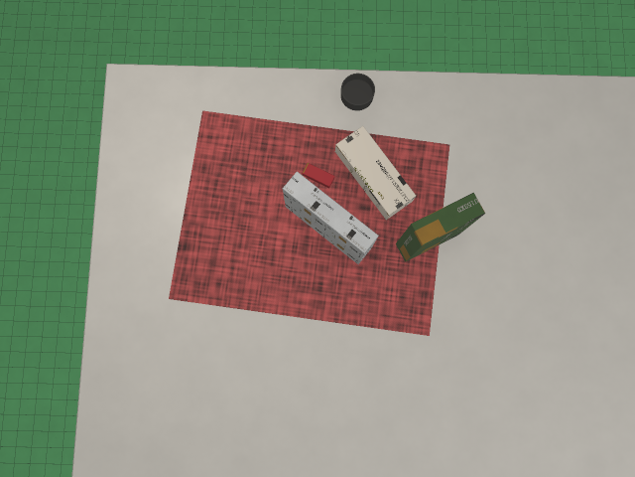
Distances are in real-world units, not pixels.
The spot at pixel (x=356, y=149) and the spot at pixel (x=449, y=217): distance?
221 mm
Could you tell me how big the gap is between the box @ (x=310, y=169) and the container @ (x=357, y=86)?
120 mm
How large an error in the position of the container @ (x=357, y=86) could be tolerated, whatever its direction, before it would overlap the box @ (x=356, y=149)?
41 mm
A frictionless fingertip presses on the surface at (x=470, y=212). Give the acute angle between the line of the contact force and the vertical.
1°
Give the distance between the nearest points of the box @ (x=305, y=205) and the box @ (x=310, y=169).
28 mm
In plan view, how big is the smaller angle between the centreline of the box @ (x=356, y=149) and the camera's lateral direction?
54°
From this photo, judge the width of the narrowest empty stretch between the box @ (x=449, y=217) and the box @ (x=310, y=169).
142 mm
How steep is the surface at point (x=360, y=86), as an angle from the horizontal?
1°
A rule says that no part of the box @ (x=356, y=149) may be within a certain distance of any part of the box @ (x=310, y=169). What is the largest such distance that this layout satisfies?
27 mm
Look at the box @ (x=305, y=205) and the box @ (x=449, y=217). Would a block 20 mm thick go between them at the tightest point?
yes
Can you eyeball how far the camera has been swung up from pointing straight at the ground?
10°
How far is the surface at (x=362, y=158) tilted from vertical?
90°
